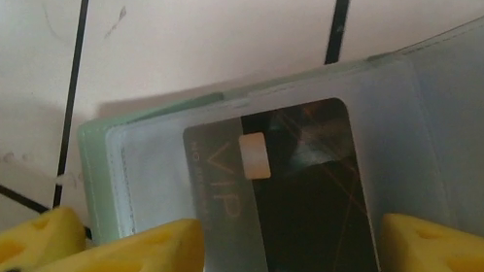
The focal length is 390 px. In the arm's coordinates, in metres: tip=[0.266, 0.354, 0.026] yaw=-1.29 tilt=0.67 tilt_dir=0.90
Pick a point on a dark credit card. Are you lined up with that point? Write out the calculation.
Dark credit card: pixel (301, 180)
Going straight down, the gripper lands at: (300, 231)
Gap right in the image ≈ 0.001 m
Gap up in the image ≈ 0.013 m
Image right, in the arm's axes = (cos(yaw), sin(yaw)) = (cos(-1.29), sin(-1.29)) = (0.277, -0.961)
Image up, in the arm's axes = (-sin(yaw), cos(yaw)) = (0.961, 0.277)
Move = gap right × image right + gap up × image up = 0.001 × (0.277, -0.961) + 0.013 × (0.961, 0.277) = (0.013, 0.003) m
Goal = tip + move = (0.266, 0.354) + (0.013, 0.003) = (0.279, 0.357) m
Length of the move = √(0.013² + 0.003²) = 0.013 m
Lined up (within 0.02 m)? 0.013 < 0.02, so yes
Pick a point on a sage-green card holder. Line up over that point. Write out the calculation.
Sage-green card holder: pixel (92, 151)
Going straight down, the gripper lands at: (300, 231)
Gap right in the image ≈ -0.081 m
Gap up in the image ≈ 0.020 m
Image right, in the arm's axes = (cos(yaw), sin(yaw)) = (cos(-1.29), sin(-1.29)) = (0.277, -0.961)
Image up, in the arm's axes = (-sin(yaw), cos(yaw)) = (0.961, 0.277)
Move = gap right × image right + gap up × image up = -0.081 × (0.277, -0.961) + 0.020 × (0.961, 0.277) = (-0.003, 0.083) m
Goal = tip + move = (0.266, 0.354) + (-0.003, 0.083) = (0.263, 0.437) m
Length of the move = √((-0.003)² + 0.083²) = 0.083 m
Lined up before moving (within 0.02 m)? 0.083 ≥ 0.02, so no
